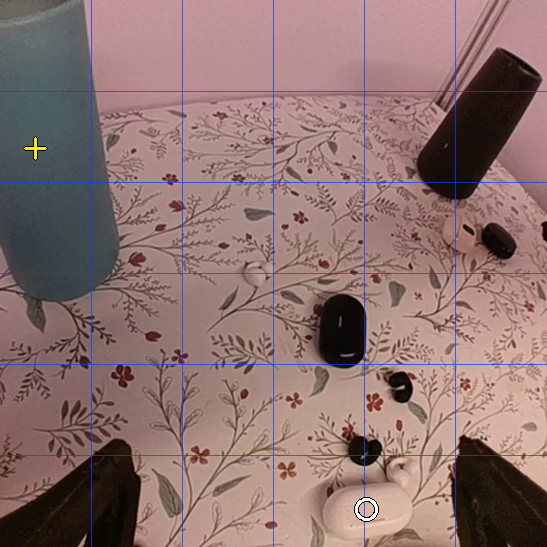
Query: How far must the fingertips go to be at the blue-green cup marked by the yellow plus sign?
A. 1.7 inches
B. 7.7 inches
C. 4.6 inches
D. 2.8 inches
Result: B
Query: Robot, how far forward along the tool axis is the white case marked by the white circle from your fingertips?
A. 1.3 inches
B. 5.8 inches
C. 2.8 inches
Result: C
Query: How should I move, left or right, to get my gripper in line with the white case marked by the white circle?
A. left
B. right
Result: B
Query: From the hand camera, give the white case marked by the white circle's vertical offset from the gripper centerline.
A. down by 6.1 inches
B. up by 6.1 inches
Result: A
